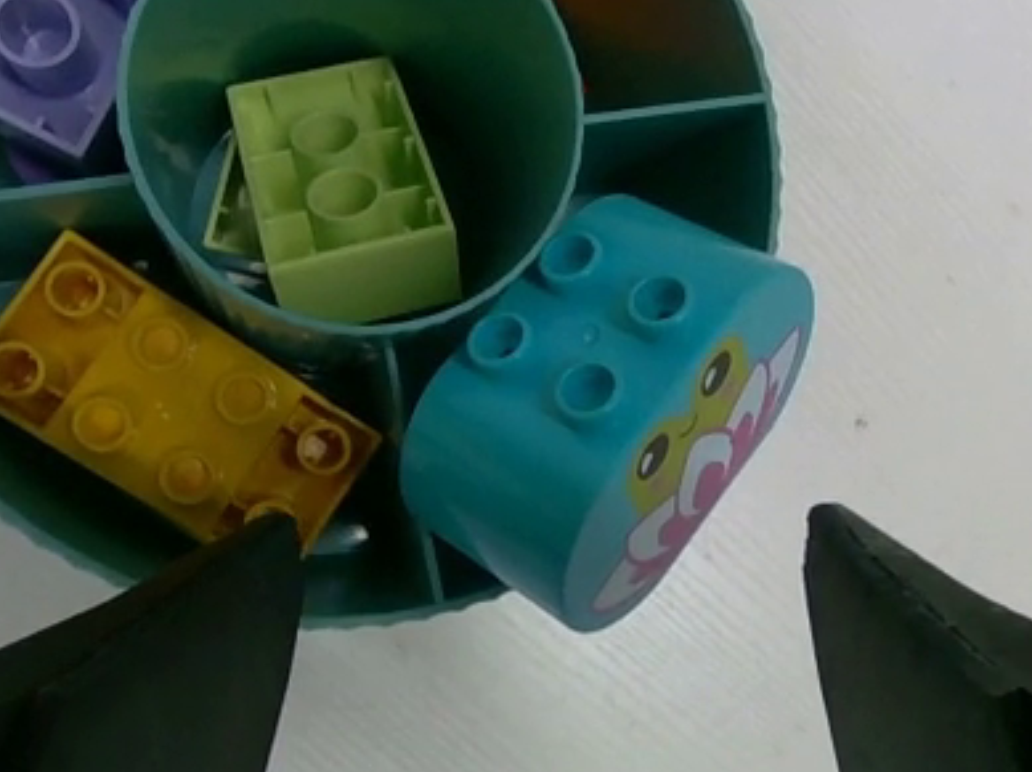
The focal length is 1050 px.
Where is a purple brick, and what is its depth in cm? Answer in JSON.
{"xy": [14, 19], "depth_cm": 16.4}
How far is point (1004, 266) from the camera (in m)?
0.313
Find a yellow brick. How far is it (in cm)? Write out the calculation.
Pixel: (160, 391)
Edge pixels: (8, 306), (330, 517)
Size in the image = √((330 - 8)² + (517 - 306)²) = 385 px
Physical size ≈ 6.2 cm
Distance = focal length × physical size / size in the image = 1050 × 6.2 / 385 = 16.9 cm
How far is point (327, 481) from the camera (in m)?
0.181
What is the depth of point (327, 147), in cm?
18.2
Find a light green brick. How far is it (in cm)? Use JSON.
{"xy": [340, 184], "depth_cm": 17.8}
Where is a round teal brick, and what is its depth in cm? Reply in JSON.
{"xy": [598, 404], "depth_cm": 13.9}
